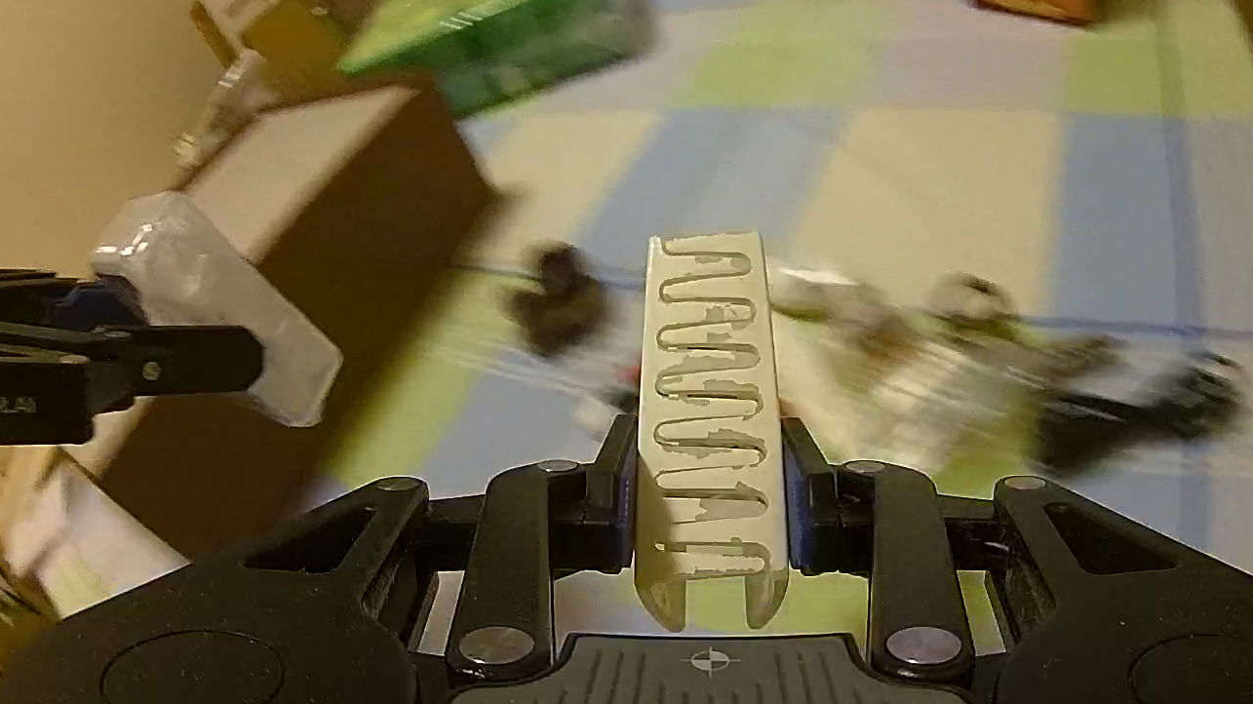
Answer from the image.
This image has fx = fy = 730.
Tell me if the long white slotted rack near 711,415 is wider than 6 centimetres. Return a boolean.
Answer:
false
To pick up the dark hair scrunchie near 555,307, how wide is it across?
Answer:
5.1 centimetres
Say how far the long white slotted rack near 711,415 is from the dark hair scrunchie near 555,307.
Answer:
28.2 centimetres
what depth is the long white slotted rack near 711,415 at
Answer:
12.7 centimetres
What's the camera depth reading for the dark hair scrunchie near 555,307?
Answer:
39.6 centimetres
